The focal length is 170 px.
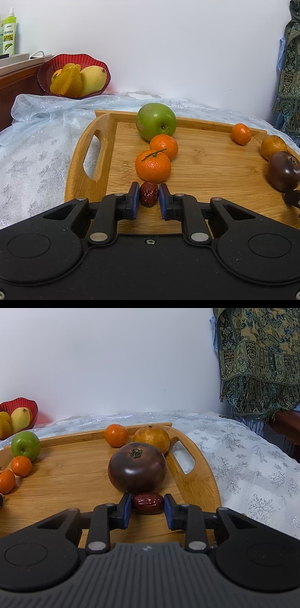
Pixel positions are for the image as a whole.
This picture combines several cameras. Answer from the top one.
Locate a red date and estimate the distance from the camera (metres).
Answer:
(149, 194), 0.156 metres

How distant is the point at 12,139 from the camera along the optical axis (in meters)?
0.233

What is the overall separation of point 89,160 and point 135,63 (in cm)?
46.9

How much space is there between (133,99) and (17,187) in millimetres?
339

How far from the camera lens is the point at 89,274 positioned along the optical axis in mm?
41

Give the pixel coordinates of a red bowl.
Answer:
(86, 61)

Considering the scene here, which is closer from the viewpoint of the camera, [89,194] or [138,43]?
[89,194]

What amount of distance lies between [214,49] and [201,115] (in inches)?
12.16

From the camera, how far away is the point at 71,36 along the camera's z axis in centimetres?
47.3

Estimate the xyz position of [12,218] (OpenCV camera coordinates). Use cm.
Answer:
(-14.5, 7.4, 12.7)

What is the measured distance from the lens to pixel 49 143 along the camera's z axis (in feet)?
0.777

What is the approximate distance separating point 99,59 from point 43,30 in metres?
0.274

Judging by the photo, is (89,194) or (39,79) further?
(39,79)

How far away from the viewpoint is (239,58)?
536 millimetres

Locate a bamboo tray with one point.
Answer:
(209,166)

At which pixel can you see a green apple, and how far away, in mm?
(156, 121), 229 mm

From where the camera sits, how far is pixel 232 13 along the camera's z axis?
43.1cm

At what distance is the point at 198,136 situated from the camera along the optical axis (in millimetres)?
298

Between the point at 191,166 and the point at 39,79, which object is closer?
the point at 191,166

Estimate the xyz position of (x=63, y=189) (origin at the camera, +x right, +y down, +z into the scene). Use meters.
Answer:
(-0.096, 0.044, 0.171)

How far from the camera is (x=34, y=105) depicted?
29.7 cm
